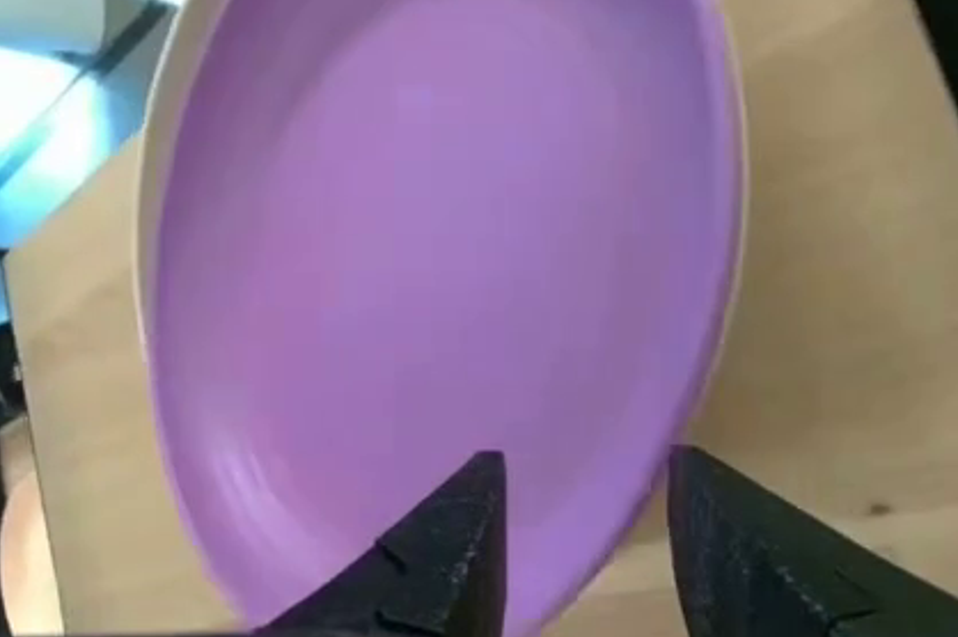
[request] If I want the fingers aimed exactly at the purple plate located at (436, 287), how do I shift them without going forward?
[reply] 1.2 inches to the left and 0.3 inches up
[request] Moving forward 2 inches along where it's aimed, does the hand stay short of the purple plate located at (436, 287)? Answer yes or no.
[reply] yes
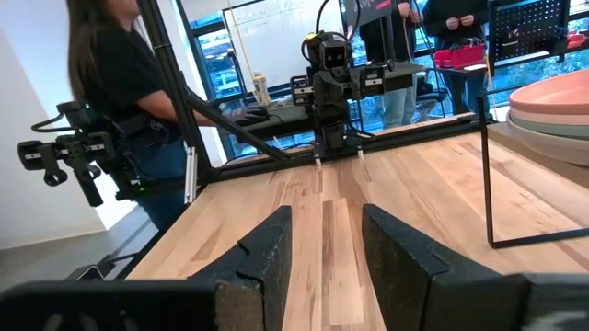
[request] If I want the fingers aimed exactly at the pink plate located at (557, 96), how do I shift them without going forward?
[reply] 9.1 inches to the right and 0.8 inches up
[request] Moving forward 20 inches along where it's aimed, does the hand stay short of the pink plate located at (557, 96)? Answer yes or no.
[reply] no
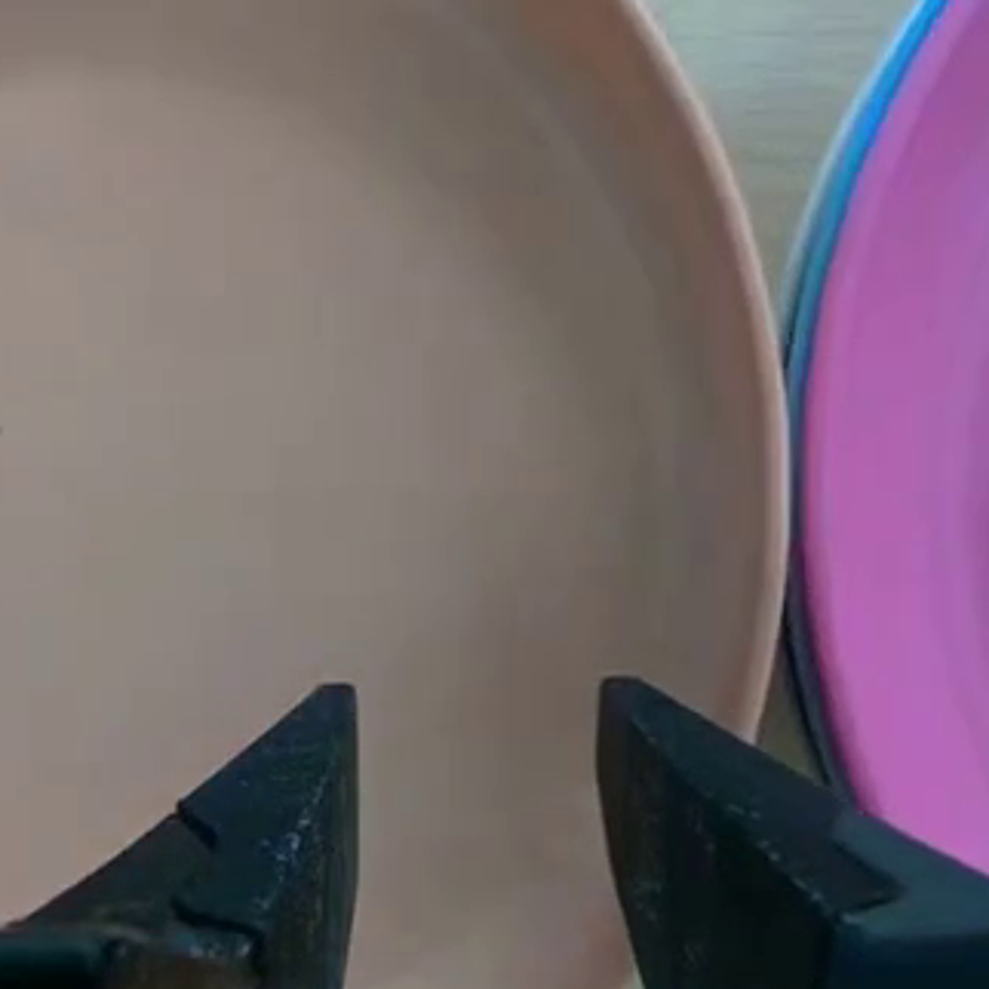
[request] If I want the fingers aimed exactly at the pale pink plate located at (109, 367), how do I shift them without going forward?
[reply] 2.2 inches to the left and 1.1 inches up
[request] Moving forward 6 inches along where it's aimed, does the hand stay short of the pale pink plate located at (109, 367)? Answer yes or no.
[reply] no
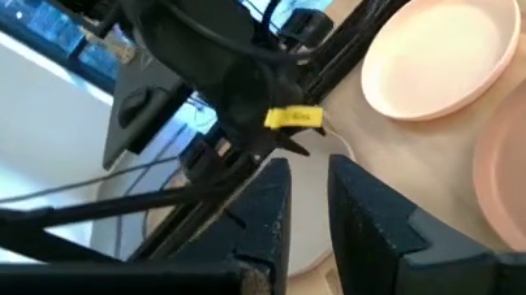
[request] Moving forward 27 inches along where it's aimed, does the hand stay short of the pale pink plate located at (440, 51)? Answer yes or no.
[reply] no
